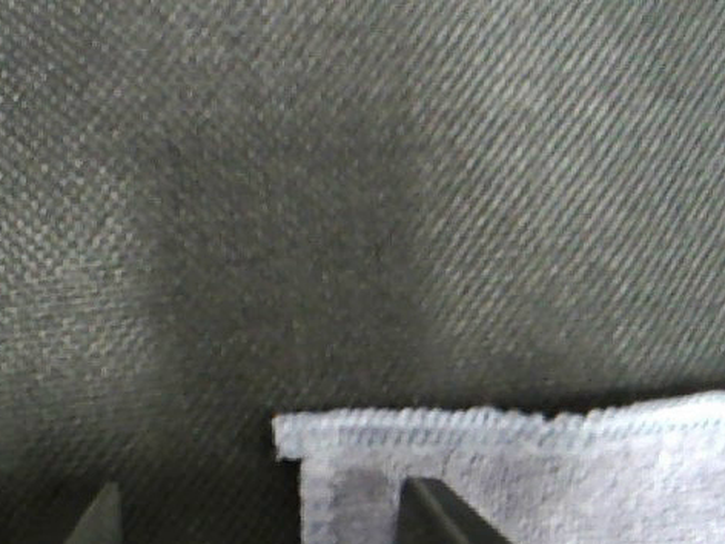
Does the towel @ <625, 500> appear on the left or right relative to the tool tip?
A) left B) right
B)

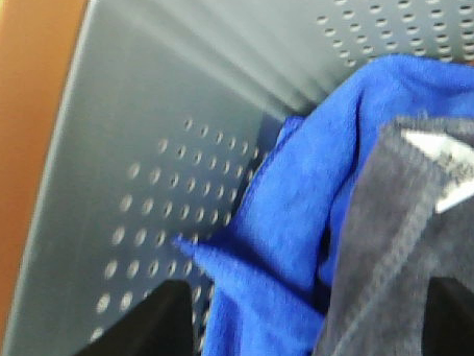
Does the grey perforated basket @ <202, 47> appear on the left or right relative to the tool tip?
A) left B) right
A)

